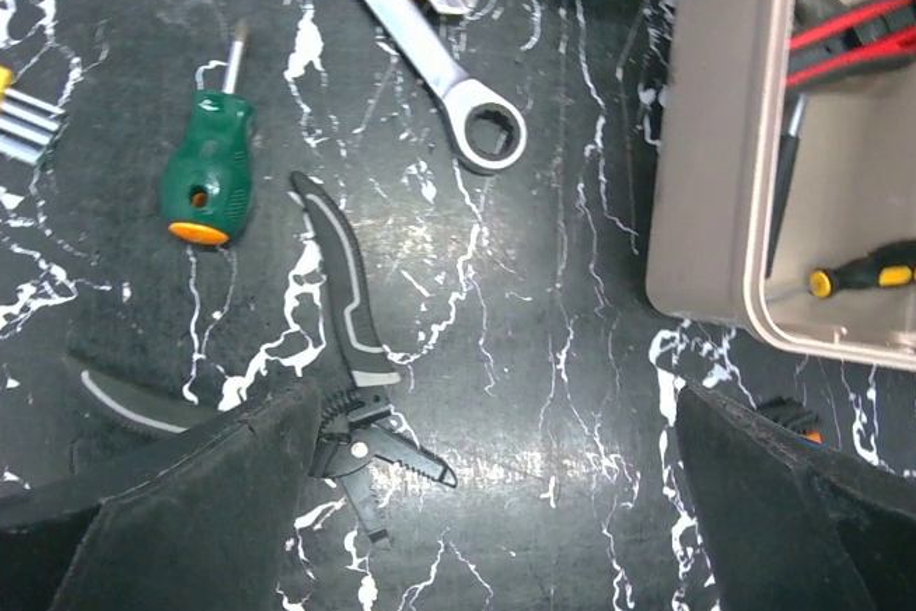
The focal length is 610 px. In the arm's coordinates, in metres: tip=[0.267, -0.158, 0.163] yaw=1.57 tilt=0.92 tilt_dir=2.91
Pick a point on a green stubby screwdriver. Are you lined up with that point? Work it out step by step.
Green stubby screwdriver: pixel (206, 178)
Going straight down, the gripper lands at: (410, 364)
Offset right in the picture ~ -0.084 m
Offset up in the picture ~ 0.076 m
Picture right, in the arm's axes = (cos(yaw), sin(yaw)) = (cos(1.57), sin(1.57)) = (0.001, 1.000)
Picture up, in the arm's axes = (-sin(yaw), cos(yaw)) = (-1.000, 0.001)
Move = offset right * picture right + offset up * picture up = -0.084 * (0.001, 1.000) + 0.076 * (-1.000, 0.001) = (-0.076, -0.084) m
New position = tip + move = (0.267, -0.158) + (-0.076, -0.084) = (0.191, -0.242) m
Length of the move = sqrt((-0.076)**2 + (-0.084)**2) = 0.113 m
Lined up (within 0.02 m)? 0.113 >= 0.02, so no
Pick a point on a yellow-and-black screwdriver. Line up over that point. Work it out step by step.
Yellow-and-black screwdriver: pixel (881, 268)
Going straight down, the gripper lands at: (410, 364)
Offset right in the picture ~ 0.260 m
Offset up in the picture ~ 0.051 m
Picture right, in the arm's axes = (cos(yaw), sin(yaw)) = (cos(1.57), sin(1.57)) = (0.001, 1.000)
Picture up, in the arm's axes = (-sin(yaw), cos(yaw)) = (-1.000, 0.001)
Move = offset right * picture right + offset up * picture up = 0.260 * (0.001, 1.000) + 0.051 * (-1.000, 0.001) = (-0.051, 0.260) m
New position = tip + move = (0.267, -0.158) + (-0.051, 0.260) = (0.216, 0.102) m
Length of the move = sqrt((-0.051)**2 + 0.260**2) = 0.265 m
Lined up to begin with (within 0.02 m)? 0.265 >= 0.02, so no
